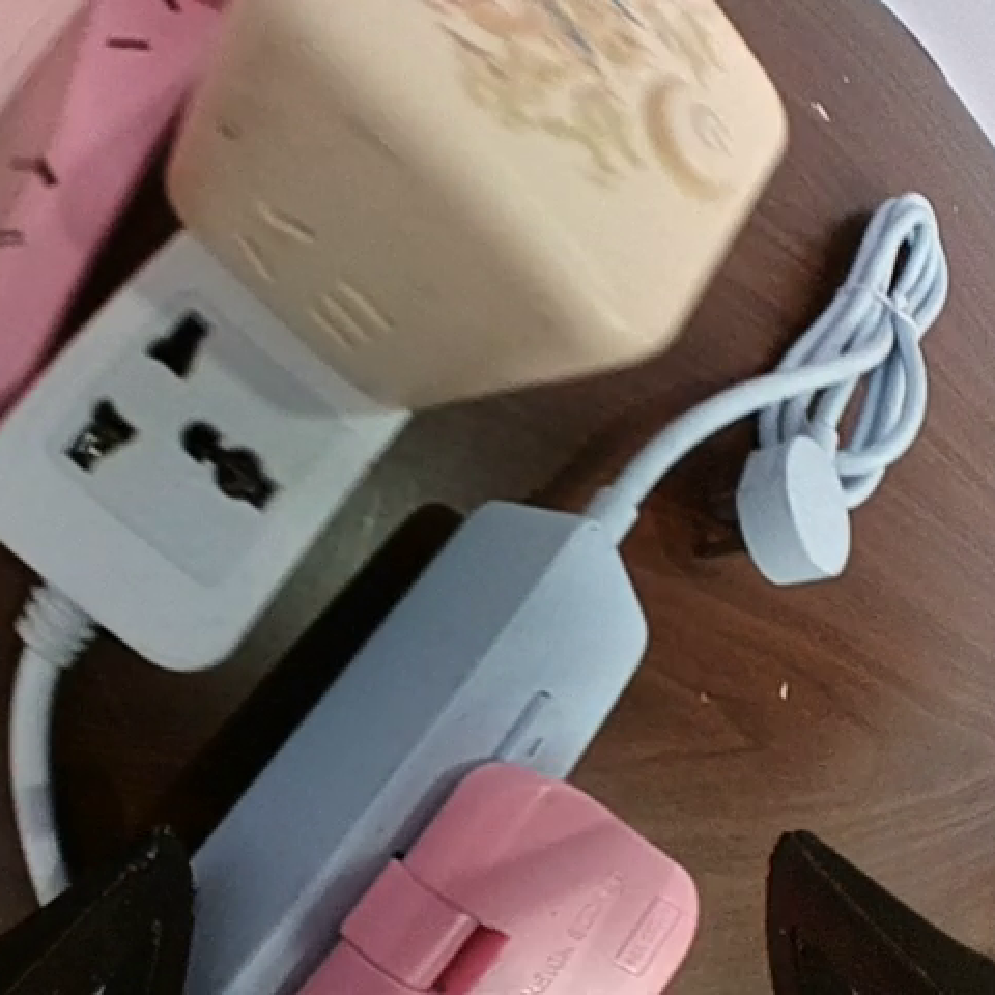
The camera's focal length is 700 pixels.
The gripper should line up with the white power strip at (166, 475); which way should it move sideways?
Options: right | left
left
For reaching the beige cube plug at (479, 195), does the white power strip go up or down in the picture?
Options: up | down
up
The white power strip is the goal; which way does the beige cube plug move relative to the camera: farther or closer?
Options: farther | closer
farther
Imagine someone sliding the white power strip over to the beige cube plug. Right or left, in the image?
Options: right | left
right
